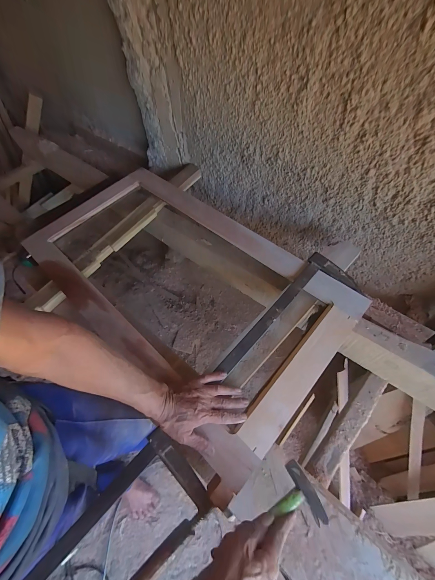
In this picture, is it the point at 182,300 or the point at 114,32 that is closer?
the point at 114,32

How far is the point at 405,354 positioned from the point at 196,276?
1090 mm

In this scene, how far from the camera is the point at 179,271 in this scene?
1.459 metres

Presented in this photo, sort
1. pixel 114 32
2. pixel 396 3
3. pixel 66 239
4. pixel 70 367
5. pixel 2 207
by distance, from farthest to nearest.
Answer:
pixel 66 239
pixel 2 207
pixel 114 32
pixel 396 3
pixel 70 367

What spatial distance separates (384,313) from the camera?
67.0 centimetres

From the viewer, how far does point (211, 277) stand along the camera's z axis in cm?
140.8

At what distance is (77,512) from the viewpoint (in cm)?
41.0

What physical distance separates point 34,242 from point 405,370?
1072mm

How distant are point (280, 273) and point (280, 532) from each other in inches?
19.39

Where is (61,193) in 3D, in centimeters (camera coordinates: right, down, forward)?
(-105.2, -65.2, 158.2)

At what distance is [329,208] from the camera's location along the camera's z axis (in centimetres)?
70.5

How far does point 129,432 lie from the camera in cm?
64.7

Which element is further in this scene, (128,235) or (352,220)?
(128,235)

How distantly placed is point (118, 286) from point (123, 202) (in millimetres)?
701

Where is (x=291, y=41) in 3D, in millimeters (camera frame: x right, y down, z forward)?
(154, -516, 488)

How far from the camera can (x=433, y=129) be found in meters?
0.455

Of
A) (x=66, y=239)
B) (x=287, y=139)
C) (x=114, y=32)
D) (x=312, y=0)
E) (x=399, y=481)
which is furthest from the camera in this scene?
(x=66, y=239)

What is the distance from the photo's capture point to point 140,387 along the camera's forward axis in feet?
1.312

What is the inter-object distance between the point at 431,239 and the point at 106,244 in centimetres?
89.9

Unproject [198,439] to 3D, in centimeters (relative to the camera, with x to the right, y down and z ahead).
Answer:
(-3.4, 27.0, 42.6)

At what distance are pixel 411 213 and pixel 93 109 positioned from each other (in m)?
1.364

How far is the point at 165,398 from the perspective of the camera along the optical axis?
0.437 m

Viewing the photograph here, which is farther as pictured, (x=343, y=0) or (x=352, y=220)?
(x=352, y=220)
